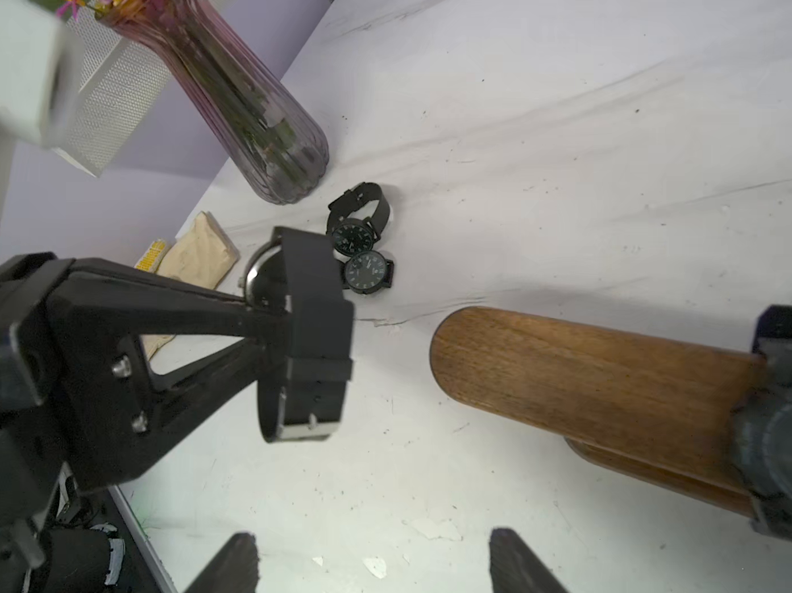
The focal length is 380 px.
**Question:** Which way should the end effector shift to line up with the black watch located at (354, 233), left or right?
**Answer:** Hmm, left.

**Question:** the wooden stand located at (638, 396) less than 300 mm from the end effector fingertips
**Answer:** Yes.

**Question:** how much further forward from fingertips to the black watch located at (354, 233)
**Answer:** About 290 mm.

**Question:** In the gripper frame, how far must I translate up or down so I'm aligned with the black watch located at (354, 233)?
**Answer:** Looks like 8 mm up.

